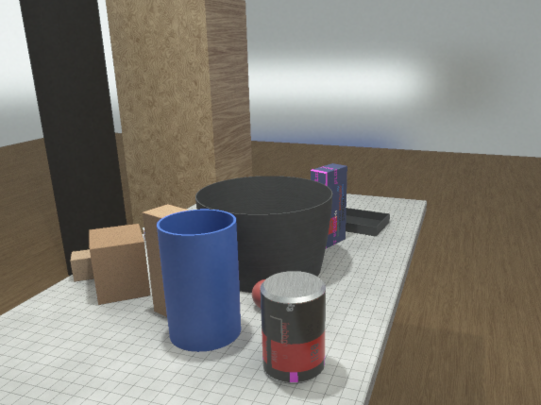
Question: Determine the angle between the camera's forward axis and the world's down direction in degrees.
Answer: about 73°

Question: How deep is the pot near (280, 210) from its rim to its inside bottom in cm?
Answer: about 13 cm

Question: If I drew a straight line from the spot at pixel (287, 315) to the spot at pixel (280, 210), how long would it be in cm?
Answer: about 42 cm

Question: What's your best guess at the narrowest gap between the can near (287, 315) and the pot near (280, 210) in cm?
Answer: about 14 cm

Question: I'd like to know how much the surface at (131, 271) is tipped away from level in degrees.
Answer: about 90°

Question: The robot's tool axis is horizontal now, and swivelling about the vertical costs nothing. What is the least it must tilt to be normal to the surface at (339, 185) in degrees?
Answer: about 0°

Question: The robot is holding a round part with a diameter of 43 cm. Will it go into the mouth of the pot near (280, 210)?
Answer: no

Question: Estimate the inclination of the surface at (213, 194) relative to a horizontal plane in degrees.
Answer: about 87°

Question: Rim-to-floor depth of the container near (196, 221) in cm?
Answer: about 15 cm

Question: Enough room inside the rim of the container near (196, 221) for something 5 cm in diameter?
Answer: yes

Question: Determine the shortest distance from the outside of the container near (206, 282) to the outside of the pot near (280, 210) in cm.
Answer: about 5 cm

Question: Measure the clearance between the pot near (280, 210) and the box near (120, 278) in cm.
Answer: about 9 cm

